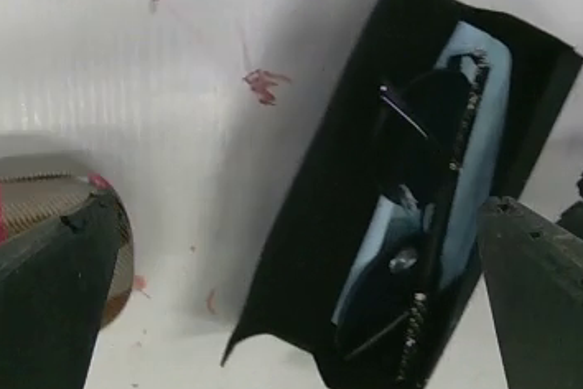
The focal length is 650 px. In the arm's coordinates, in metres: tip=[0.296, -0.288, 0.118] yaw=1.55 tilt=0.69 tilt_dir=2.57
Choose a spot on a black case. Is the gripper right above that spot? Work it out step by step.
Black case: at (326, 213)
Spot straight below the gripper: (203, 109)
Error right in the picture ≈ 0.041 m
Error up in the picture ≈ -0.041 m
Picture right, in the arm's axes = (cos(yaw), sin(yaw)) = (cos(1.55), sin(1.55)) = (0.021, 1.000)
Picture up, in the arm's axes = (-sin(yaw), cos(yaw)) = (-1.000, 0.021)
Move = error right × picture right + error up × picture up = 0.041 × (0.021, 1.000) + (-0.041) × (-1.000, 0.021) = (0.042, 0.040) m
New position = tip + move = (0.296, -0.288) + (0.042, 0.040) = (0.338, -0.248) m
Distance to move = √(0.042² + 0.040²) = 0.058 m
Lined up (within 0.02 m)? 0.058 ≥ 0.02, so no
